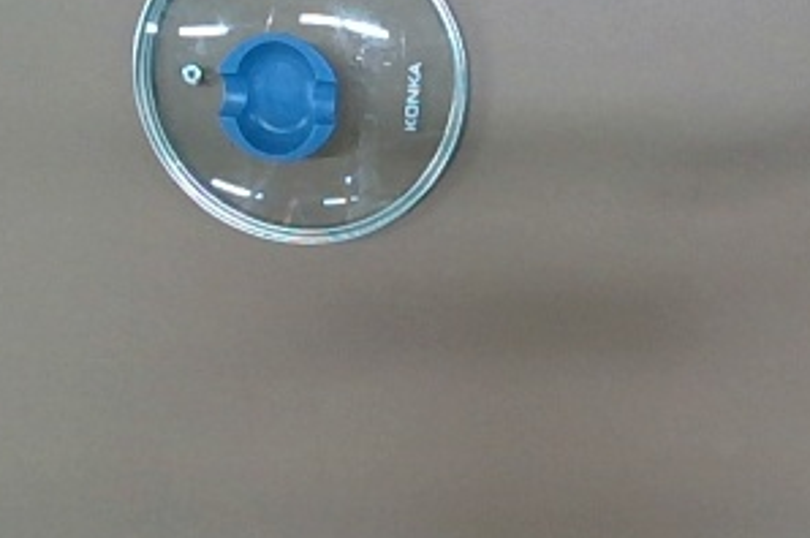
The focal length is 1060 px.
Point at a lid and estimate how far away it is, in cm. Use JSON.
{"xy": [297, 52], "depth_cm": 48.8}
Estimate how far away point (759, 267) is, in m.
0.562
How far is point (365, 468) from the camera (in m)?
0.592
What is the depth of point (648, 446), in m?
0.587
